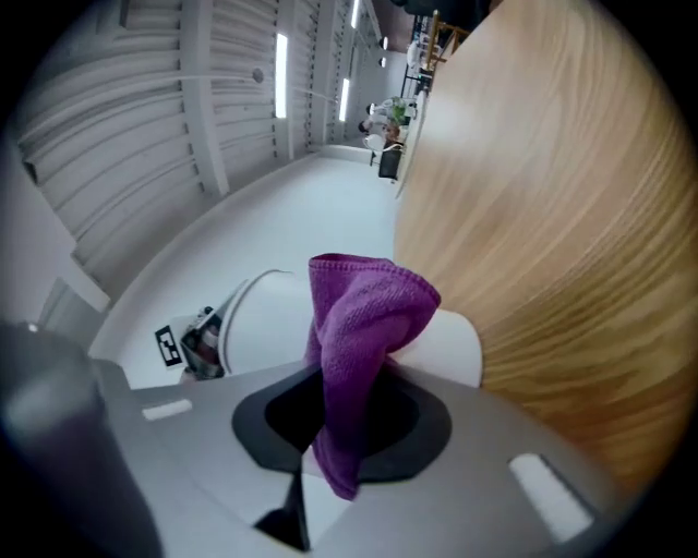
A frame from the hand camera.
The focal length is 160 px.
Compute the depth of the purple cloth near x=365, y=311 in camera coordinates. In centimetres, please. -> 7.0 cm
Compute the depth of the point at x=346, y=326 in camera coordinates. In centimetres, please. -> 7.1 cm
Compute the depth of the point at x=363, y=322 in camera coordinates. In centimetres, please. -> 7.0 cm
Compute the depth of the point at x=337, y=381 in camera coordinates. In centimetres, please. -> 7.3 cm
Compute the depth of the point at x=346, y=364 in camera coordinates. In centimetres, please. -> 7.1 cm
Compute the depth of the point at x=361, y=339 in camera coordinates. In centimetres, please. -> 7.0 cm
